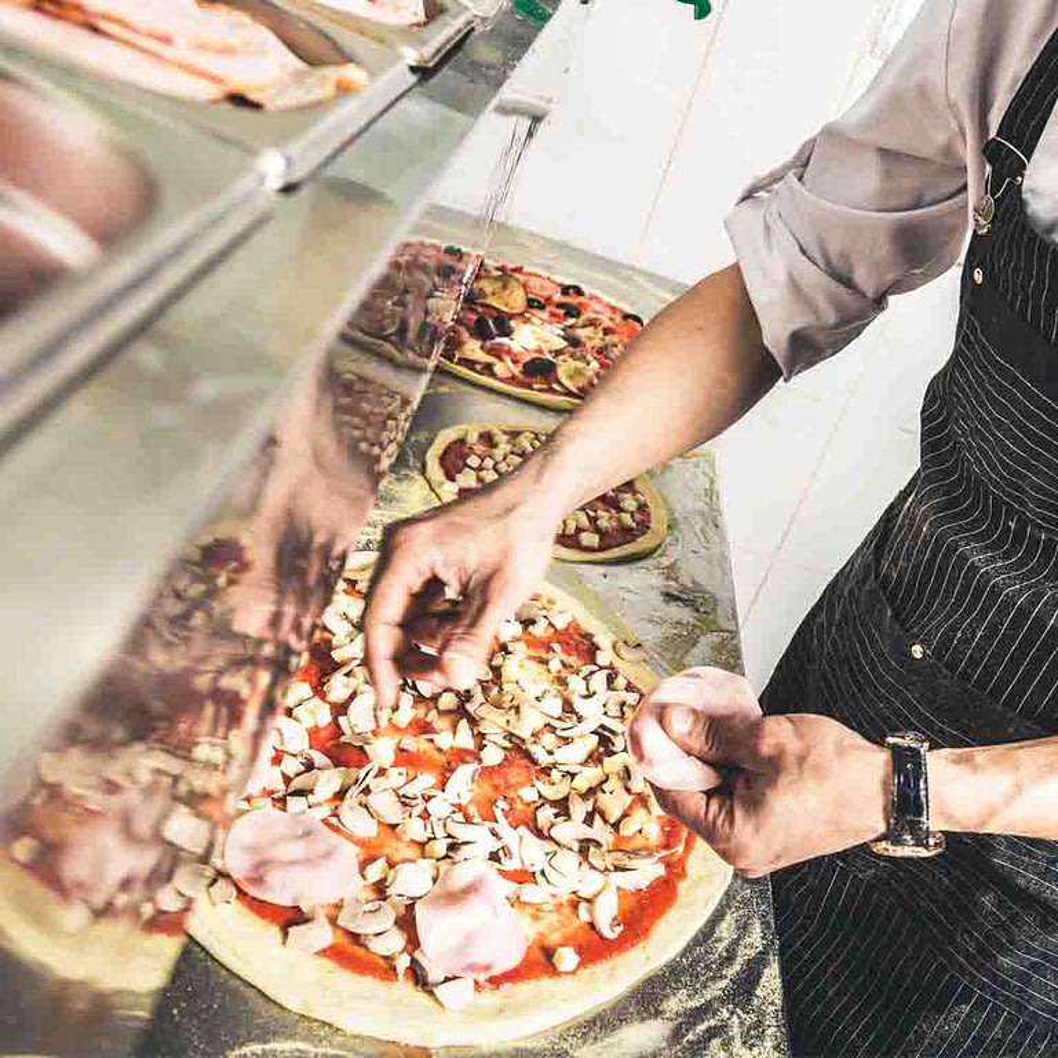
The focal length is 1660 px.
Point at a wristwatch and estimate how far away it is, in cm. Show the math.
Location: (908, 801)
Opposite edges: (908, 732), (909, 856)
Span in pixels = sqrt((909 - 908)**2 + (856 - 732)**2) = 124 px
Physical span ~ 7.9 cm
Distance from the camera = focal length * physical span / span in pixels = 1660 * 7.9 / 124 = 105.8 cm
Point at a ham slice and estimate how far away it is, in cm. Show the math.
Location: (291, 860)
Opposite edges: (227, 841), (360, 879)
Span in pixels = sqrt((360 - 227)**2 + (879 - 841)**2) = 138 px
Physical span ~ 8.5 cm
Distance from the camera = focal length * physical span / span in pixels = 1660 * 8.5 / 138 = 102.2 cm
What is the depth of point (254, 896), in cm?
100.1
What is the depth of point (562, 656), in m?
1.29
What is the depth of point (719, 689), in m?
1.07
